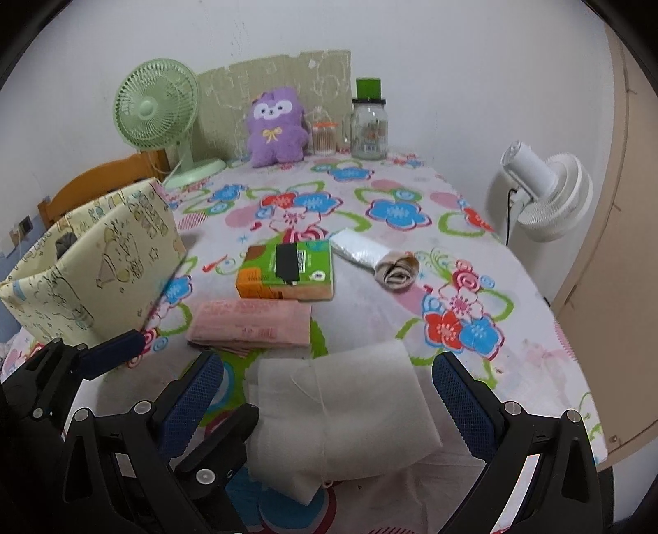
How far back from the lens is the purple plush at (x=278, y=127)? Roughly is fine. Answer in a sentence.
I'd say 0.47 metres.
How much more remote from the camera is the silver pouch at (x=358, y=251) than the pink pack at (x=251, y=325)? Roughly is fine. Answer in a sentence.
The silver pouch at (x=358, y=251) is 0.04 metres farther back.
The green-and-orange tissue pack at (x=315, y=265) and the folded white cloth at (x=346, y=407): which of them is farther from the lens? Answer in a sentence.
The green-and-orange tissue pack is the more distant one.
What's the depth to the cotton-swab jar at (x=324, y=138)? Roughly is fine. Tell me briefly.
0.52 metres or so.
